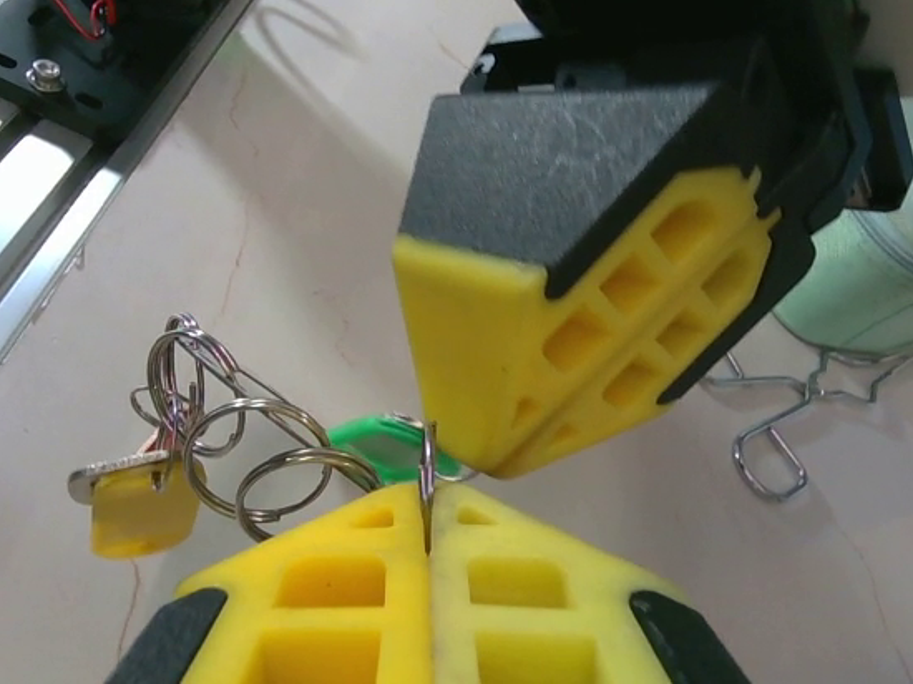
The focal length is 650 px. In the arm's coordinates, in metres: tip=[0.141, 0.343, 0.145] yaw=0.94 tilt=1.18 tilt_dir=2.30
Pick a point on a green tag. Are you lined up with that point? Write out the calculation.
Green tag: at (394, 464)
Where the gripper would land if lowered straight down: (211, 651)
Error right in the picture ≈ 0.040 m
Error up in the picture ≈ 0.053 m
Picture right, in the arm's axes = (cos(yaw), sin(yaw)) = (cos(0.94), sin(0.94)) = (0.590, 0.808)
Picture up, in the arm's axes = (-sin(yaw), cos(yaw)) = (-0.808, 0.590)
Move = error right × picture right + error up × picture up = 0.040 × (0.590, 0.808) + 0.053 × (-0.808, 0.590) = (-0.019, 0.064) m
Target = tip + move = (0.141, 0.343) + (-0.019, 0.064) = (0.122, 0.407) m
Length of the move = √((-0.019)² + 0.064²) = 0.067 m
Lined up (within 0.02 m)? 0.067 ≥ 0.02, so no
